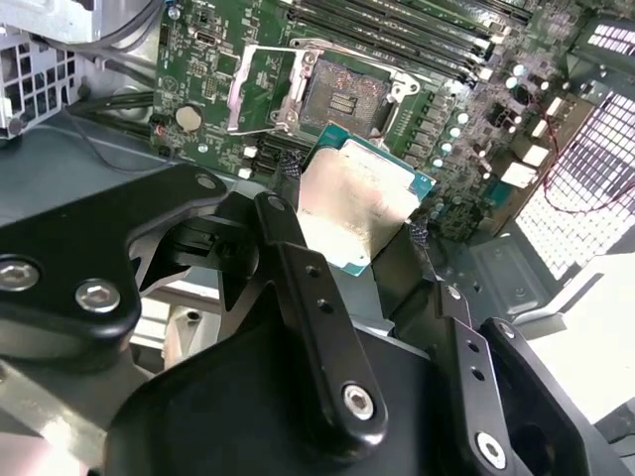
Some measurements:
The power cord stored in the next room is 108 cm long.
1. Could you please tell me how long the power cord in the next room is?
The power cord is 108 cm long.
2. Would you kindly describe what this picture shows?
A black robotic gripper is holding a computer processor near an empty socket on a green circuit board inside a computer case.
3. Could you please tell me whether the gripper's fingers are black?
Yes, they are black.
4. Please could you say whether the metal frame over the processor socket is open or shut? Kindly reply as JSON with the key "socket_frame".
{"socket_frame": "open"}
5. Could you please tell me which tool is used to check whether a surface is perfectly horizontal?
A spirit level.
6. Depth-wise, which is further back, the spot at pixel <458, 139> or the metal lid seen at <362, 203>?
The spot at pixel <458, 139>.
